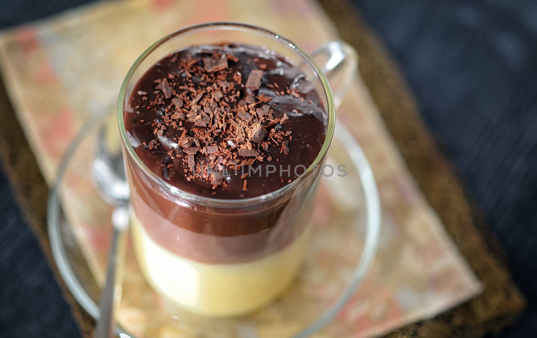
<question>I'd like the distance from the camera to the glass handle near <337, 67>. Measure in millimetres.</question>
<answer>approx. 352 millimetres</answer>
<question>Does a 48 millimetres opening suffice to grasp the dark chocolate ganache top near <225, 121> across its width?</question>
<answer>no</answer>
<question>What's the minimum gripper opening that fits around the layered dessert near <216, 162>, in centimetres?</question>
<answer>approx. 6.7 centimetres</answer>
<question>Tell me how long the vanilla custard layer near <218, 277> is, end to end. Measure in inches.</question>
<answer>approx. 2.4 inches</answer>
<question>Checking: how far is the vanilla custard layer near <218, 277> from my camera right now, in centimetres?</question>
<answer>approx. 32.4 centimetres</answer>
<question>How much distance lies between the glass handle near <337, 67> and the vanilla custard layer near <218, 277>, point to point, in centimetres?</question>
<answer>approx. 10.2 centimetres</answer>
